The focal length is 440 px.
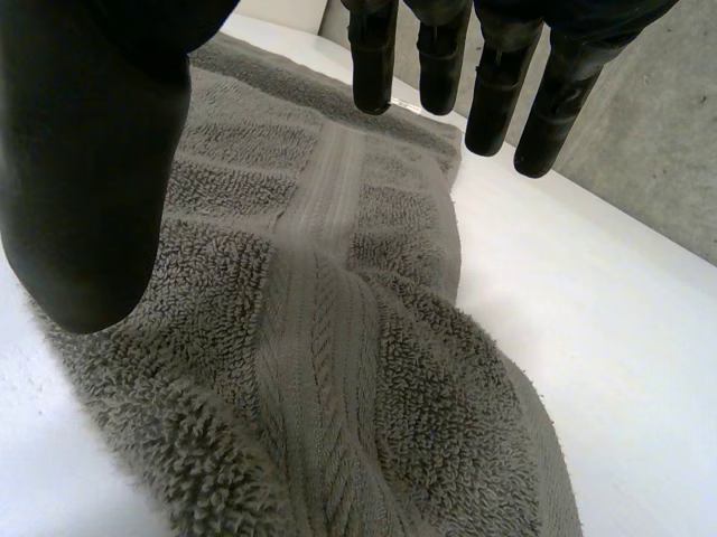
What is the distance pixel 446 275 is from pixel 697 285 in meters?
0.364

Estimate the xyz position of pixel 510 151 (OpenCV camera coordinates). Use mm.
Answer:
(222, -162, 627)

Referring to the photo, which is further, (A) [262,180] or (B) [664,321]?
(B) [664,321]

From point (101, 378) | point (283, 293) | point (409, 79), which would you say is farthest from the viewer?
point (409, 79)

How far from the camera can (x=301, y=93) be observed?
15.47 inches

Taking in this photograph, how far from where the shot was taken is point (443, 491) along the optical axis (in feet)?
0.354

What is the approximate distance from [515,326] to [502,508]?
0.142 m

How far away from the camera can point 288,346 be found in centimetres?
12.1

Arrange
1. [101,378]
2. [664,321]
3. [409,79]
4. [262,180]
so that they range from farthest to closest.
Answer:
[409,79], [664,321], [262,180], [101,378]

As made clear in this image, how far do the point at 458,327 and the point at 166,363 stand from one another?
9.7 centimetres

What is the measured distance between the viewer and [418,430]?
0.119 meters

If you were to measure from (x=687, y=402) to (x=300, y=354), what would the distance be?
0.239 meters

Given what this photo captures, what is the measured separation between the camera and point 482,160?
0.518 metres

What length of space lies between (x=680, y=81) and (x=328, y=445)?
641 mm

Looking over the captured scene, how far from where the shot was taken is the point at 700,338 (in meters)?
0.323

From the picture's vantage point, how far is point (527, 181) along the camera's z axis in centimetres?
51.5

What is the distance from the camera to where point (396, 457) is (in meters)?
0.113

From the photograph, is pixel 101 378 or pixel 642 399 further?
pixel 642 399

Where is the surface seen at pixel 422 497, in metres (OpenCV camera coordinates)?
(0.017, 0.057, 0.107)

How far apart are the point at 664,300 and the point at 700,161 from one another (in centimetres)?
27.8

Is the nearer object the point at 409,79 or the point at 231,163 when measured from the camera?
the point at 231,163

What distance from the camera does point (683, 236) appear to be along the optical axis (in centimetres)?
54.9

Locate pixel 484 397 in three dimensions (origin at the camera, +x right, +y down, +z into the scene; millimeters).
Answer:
(39, 40, 132)
